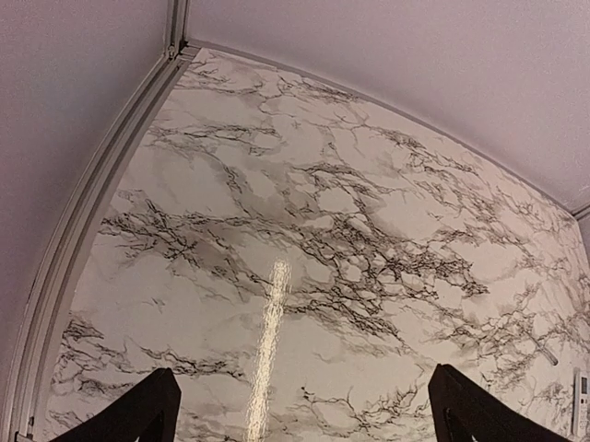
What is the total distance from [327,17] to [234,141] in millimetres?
273

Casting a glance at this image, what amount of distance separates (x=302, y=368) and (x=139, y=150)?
318mm

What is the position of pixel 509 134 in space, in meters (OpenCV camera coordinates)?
(0.470, -0.208, 0.572)

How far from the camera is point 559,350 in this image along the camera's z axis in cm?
44.4

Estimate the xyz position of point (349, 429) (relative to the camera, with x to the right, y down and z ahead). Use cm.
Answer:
(5.2, 21.6, 28.2)

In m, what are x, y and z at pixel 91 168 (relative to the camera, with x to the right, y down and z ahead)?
(-0.259, -0.074, 0.322)

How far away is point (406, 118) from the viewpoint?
551 millimetres

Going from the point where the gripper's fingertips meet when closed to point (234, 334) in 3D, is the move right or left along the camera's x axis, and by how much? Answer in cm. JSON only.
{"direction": "left", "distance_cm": 6.7}

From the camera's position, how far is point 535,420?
1.171ft

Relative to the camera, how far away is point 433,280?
40.3 cm

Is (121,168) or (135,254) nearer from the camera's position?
(135,254)

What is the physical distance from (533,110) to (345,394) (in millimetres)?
649

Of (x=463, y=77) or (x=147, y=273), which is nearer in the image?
(x=147, y=273)

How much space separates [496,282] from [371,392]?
30.2 centimetres

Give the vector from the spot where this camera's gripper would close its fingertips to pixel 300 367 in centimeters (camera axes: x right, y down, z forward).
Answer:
(-0.2, 9.1, 20.5)

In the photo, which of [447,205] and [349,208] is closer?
[349,208]

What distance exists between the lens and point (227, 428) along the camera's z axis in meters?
0.248

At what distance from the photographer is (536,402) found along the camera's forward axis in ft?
1.225

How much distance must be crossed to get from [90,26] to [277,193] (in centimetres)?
30.1

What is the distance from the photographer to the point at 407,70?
50.0cm

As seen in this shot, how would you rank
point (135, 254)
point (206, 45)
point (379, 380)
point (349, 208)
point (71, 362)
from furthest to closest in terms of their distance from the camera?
point (206, 45), point (349, 208), point (379, 380), point (135, 254), point (71, 362)

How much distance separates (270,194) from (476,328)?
351 mm

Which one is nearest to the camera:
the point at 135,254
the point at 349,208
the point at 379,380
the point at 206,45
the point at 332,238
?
the point at 135,254

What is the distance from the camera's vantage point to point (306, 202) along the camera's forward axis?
389mm

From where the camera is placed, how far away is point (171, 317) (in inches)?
10.95

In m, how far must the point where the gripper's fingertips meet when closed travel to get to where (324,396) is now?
0.235

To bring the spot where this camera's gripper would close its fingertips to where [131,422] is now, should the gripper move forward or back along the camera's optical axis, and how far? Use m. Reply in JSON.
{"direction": "back", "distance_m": 0.030}
